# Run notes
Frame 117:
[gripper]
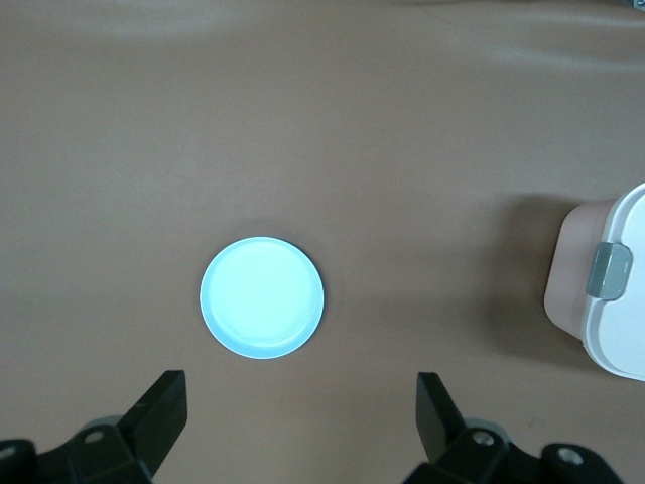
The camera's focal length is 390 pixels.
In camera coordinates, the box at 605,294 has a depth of forty-five centimetres.
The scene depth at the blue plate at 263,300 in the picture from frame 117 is sixty centimetres.
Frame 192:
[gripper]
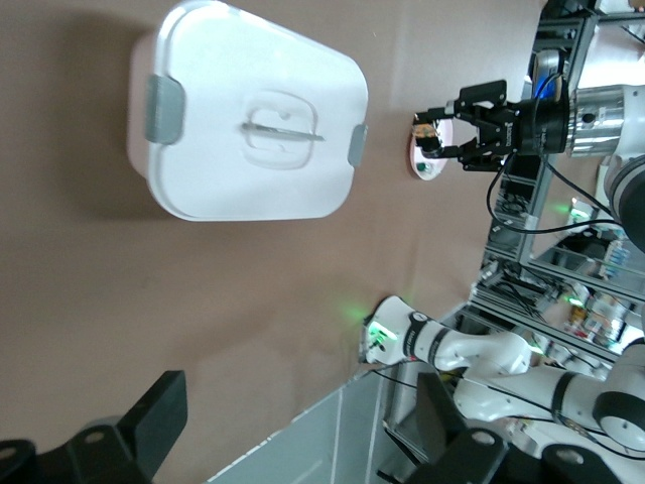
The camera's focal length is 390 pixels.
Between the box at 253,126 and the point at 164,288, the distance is thirty-two centimetres.
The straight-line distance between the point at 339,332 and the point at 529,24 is one hundred fourteen centimetres.
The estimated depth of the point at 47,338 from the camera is fifty-three centimetres.
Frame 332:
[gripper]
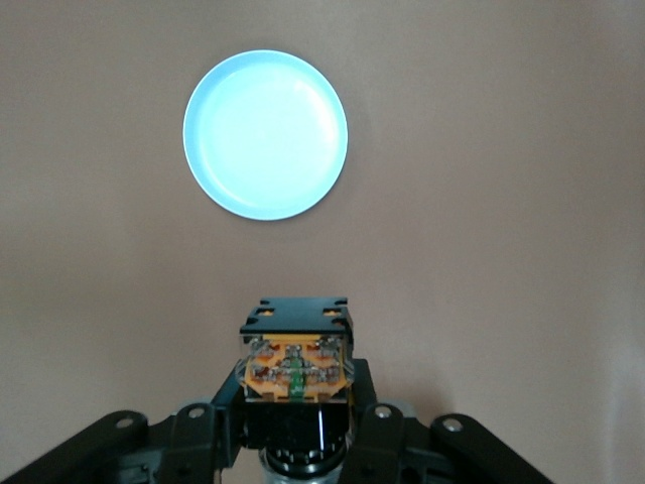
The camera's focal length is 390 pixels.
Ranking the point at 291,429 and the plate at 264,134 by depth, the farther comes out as the plate at 264,134.
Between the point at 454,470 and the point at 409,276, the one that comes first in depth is the point at 454,470.
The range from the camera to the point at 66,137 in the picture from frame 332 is forty-six centimetres.
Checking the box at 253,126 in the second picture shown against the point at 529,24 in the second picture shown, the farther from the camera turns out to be the point at 529,24 in the second picture shown.
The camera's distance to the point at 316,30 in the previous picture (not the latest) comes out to sixty-seven centimetres.
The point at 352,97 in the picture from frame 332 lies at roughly forty-five centimetres from the camera.
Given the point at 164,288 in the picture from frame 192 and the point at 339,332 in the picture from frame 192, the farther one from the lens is the point at 339,332 in the picture from frame 192.
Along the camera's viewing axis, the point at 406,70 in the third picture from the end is fifty-eight centimetres out.
